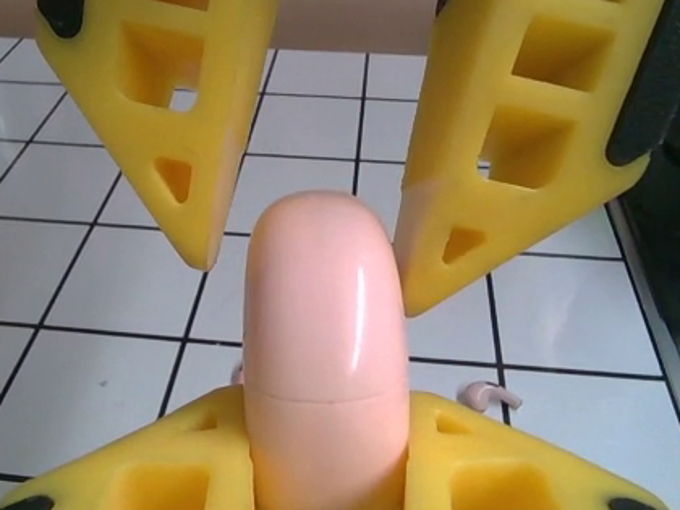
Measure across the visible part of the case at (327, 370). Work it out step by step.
Actual size ≈ 1.9 cm
Opposite edges: (243, 375), (406, 367)
Apparent size = √((406 − 243)² + (375 − 367)²) = 163 px
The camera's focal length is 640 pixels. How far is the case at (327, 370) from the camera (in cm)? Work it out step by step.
Depth = focal length × actual size / apparent size = 640 × 1.9 / 163 = 7.5 cm
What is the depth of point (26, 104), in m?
0.63
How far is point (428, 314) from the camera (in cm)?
42.7
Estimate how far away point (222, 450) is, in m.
0.07
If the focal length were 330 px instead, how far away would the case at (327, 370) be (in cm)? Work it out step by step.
Depth = focal length × actual size / apparent size = 330 × 1.9 / 163 = 3.8 cm
